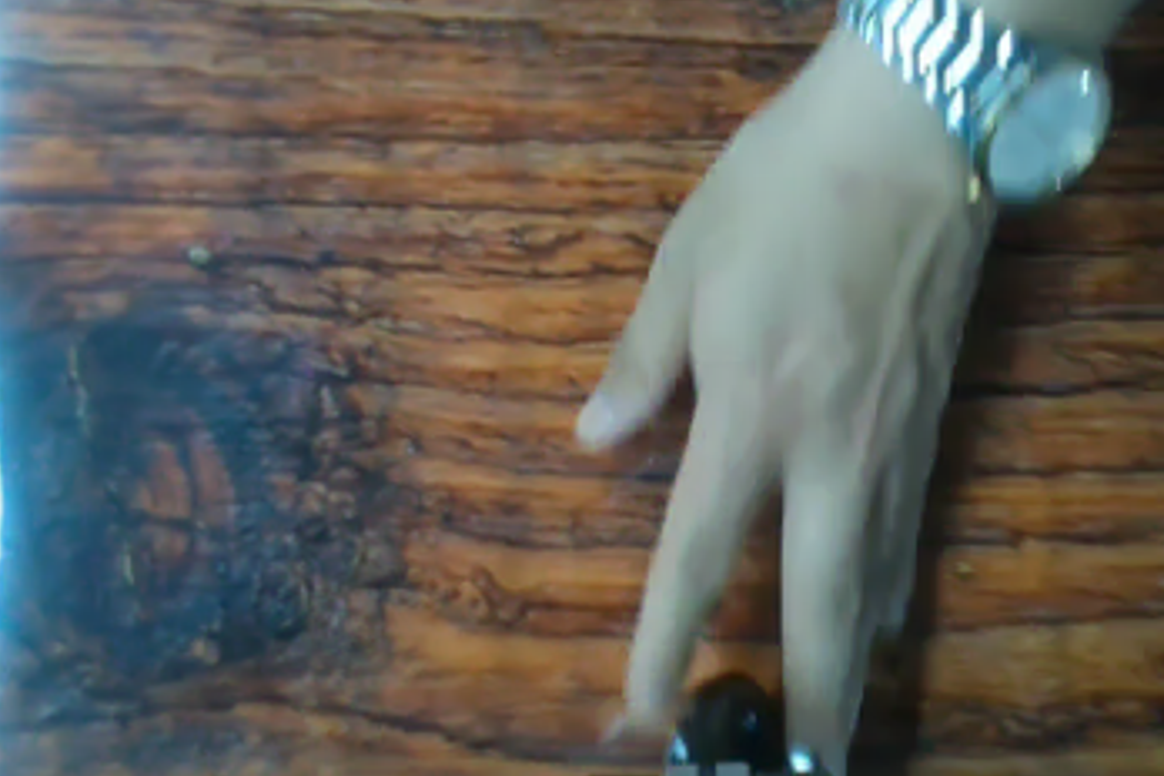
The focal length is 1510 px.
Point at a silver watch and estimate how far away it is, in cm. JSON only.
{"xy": [1015, 91], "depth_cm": 36.3}
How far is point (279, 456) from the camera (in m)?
0.435
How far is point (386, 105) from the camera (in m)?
0.440
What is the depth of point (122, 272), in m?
0.435
